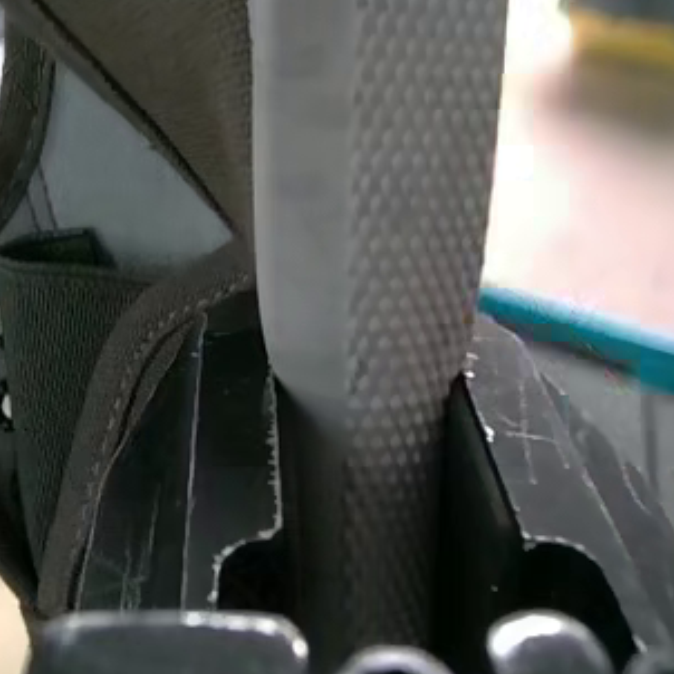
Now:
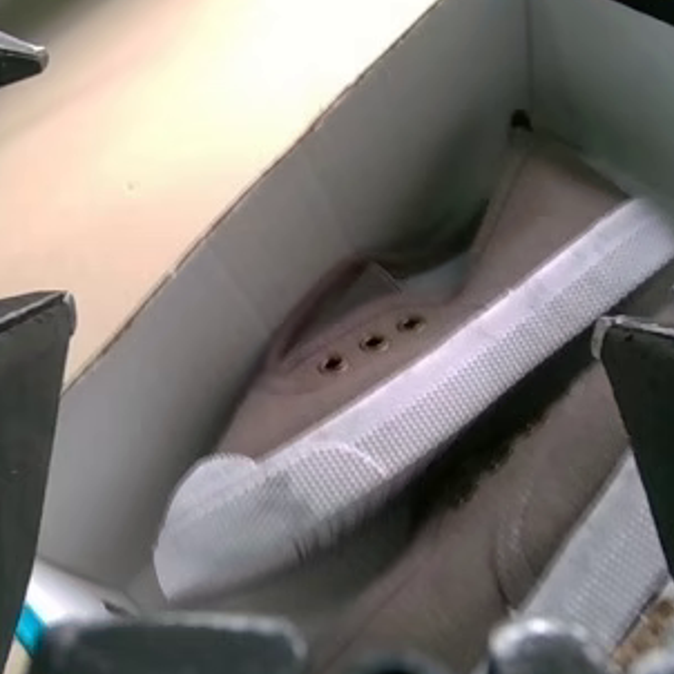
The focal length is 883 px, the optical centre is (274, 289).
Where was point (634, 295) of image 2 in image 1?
out of view
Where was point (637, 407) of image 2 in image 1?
on the gripper
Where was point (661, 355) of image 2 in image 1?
on the gripper
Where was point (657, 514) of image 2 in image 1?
on the gripper
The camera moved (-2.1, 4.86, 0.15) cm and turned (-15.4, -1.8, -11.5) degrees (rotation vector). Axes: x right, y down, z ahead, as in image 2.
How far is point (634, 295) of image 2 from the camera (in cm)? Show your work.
In image 1: out of view, so can't triangulate
Estimated depth ≈ 23.5 cm
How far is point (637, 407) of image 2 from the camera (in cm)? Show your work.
In image 1: it moves with the camera, so can't triangulate
Estimated depth ≈ 9.6 cm
